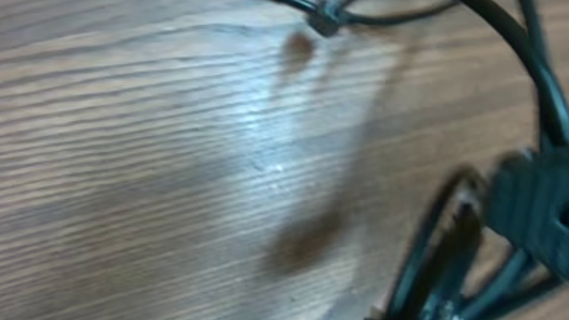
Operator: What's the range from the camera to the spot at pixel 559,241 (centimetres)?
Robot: ~9.5 centimetres.
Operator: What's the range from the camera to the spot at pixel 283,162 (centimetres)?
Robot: ~25.3 centimetres.
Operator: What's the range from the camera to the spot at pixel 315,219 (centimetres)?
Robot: ~25.5 centimetres.
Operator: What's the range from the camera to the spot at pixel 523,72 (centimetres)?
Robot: ~27.7 centimetres.
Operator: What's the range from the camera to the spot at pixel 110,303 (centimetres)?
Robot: ~23.8 centimetres.
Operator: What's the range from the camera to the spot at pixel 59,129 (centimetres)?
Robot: ~23.6 centimetres.
